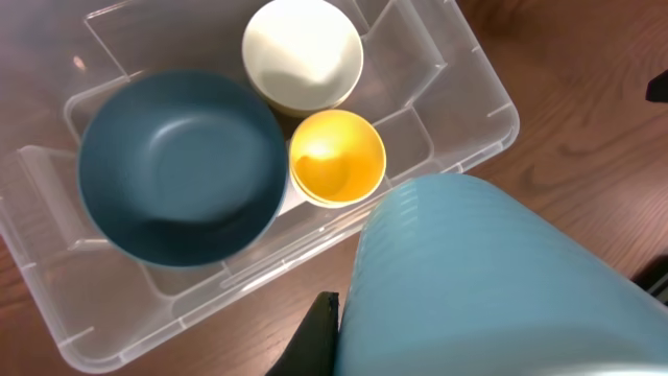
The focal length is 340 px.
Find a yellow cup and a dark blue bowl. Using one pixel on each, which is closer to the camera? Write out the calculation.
Yellow cup: at (337, 149), depth ~ 30.2 cm
Dark blue bowl: at (184, 156), depth ~ 34.3 cm
Comparison: 30.2 < 34.3
Answer: yellow cup
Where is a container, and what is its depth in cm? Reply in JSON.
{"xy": [79, 46], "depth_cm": 36.8}
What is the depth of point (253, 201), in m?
0.34
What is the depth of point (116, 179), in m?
0.30
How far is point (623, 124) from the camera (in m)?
0.47
